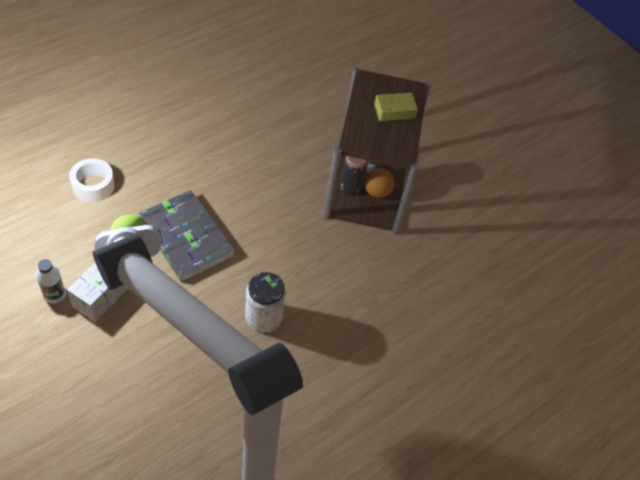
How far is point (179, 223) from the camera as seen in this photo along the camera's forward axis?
1.99 m

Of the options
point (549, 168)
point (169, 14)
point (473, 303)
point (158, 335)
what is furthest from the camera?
point (169, 14)

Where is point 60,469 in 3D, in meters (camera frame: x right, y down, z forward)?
(-0.533, 0.471, 1.646)

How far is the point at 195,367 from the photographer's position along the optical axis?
1.80 m

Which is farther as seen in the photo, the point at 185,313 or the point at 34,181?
the point at 34,181

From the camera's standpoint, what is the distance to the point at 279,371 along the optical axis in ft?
3.61

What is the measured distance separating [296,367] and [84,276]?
34.39 inches

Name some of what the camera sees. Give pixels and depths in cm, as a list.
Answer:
- jar (353,175): 203.7 cm
- book (188,235): 196.9 cm

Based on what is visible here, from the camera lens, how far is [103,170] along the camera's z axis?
6.747ft

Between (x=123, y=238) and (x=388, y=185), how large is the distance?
872 millimetres

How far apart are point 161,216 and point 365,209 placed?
0.52 metres

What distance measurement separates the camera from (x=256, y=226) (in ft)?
6.70

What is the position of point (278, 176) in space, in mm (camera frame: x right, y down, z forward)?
(-111, -170, 2144)

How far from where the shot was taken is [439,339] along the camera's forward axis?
191.0 cm

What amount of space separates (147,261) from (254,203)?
771mm

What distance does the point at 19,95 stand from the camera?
221.5cm

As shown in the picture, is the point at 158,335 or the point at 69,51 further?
the point at 69,51

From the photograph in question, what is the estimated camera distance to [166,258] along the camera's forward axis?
6.389 feet
